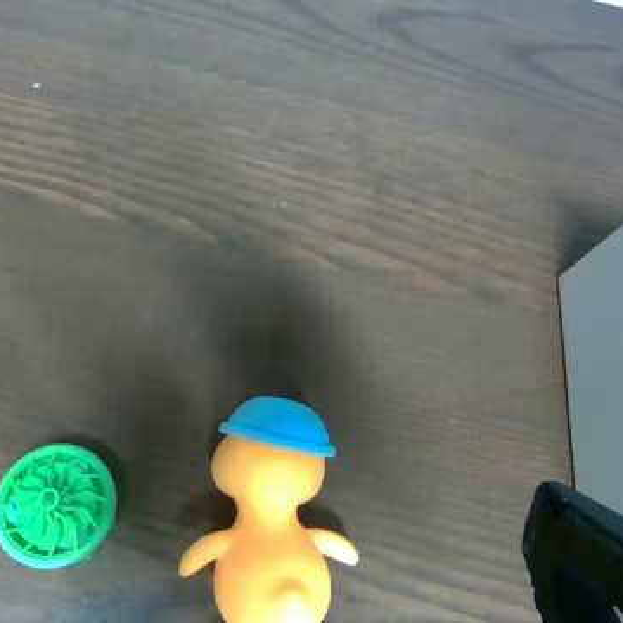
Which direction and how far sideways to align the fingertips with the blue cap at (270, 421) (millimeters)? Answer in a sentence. Laterally, the blue cap at (270, 421) lies away from the gripper tips by 10 millimeters to the right.
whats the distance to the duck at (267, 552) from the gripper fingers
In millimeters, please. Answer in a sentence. The duck at (267, 552) is located 148 millimeters from the end effector's fingertips.
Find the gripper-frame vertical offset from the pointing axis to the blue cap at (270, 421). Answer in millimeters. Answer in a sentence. In the gripper's frame, the vertical correction needed to align with the blue cap at (270, 421) is 81 millimeters down.
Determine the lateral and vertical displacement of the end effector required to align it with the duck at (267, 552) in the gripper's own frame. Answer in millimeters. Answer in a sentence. The in-plane displacement from the gripper axis to the duck at (267, 552) amounts to 8 millimeters to the right and 116 millimeters down.
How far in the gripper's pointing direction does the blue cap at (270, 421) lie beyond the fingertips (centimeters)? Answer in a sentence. The approach depth from the fingertips to the blue cap at (270, 421) is about 13.2 centimeters.
